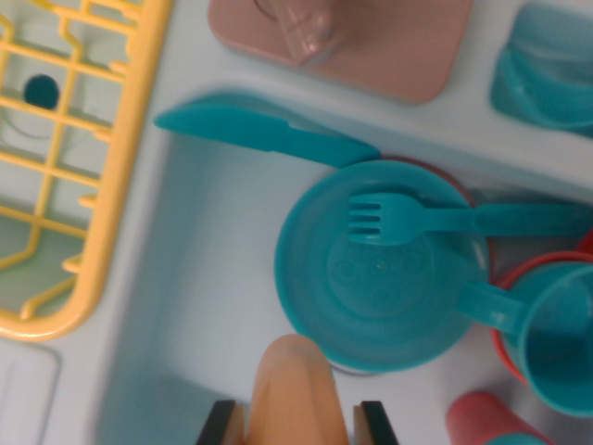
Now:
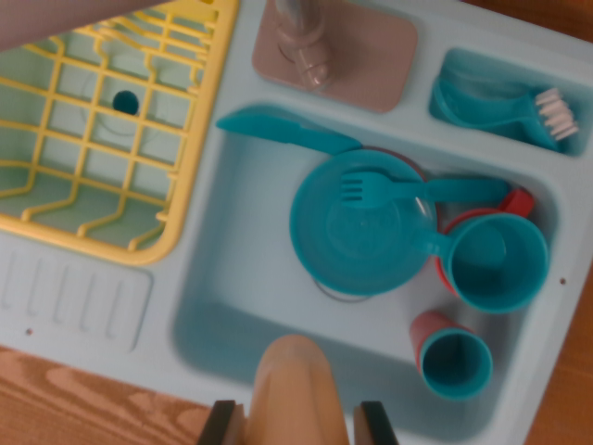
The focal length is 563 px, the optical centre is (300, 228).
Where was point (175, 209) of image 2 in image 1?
[92, 254]
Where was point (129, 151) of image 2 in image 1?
[44, 161]
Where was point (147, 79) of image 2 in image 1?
[67, 56]
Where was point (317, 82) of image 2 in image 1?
[312, 46]
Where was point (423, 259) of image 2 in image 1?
[469, 319]
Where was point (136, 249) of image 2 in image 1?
[34, 316]
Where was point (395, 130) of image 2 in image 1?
[436, 131]
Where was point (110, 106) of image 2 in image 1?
[20, 96]
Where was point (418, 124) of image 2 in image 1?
[473, 123]
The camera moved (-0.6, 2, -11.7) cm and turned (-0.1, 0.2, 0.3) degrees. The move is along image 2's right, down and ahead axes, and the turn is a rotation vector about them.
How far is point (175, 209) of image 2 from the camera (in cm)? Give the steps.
In image 1: (92, 254)
Lens distortion: small
With the camera's turn undone = (92, 254) rotated by (0.1, -0.2, -0.3) degrees = (90, 254)
Shift in x = 90 - 175 = -85 px
Pixels from centre = 90 - 300 = -210 px
Depth = (focal length · move right - pixels from centre · move ahead) / shift = (563 · (-0.6) - (-210) · (-11.7)) / (-85) = (-337.8 - 2457) / (-85) = -2794.8 / (-85) = 32.9 cm
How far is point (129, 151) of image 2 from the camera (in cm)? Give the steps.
In image 1: (44, 161)
Lens distortion: small
With the camera's turn undone = (44, 161) rotated by (0.1, -0.2, -0.3) degrees = (41, 161)
Shift in x = 41 - 129 = -88 px
Pixels from centre = 41 - 300 = -259 px
Depth = (focal length · move right - pixels from centre · move ahead) / shift = (563 · (-0.6) - (-259) · (-11.7)) / (-88) = (-337.8 - 3030.3) / (-88) = -3368.1 / (-88) = 38.3 cm
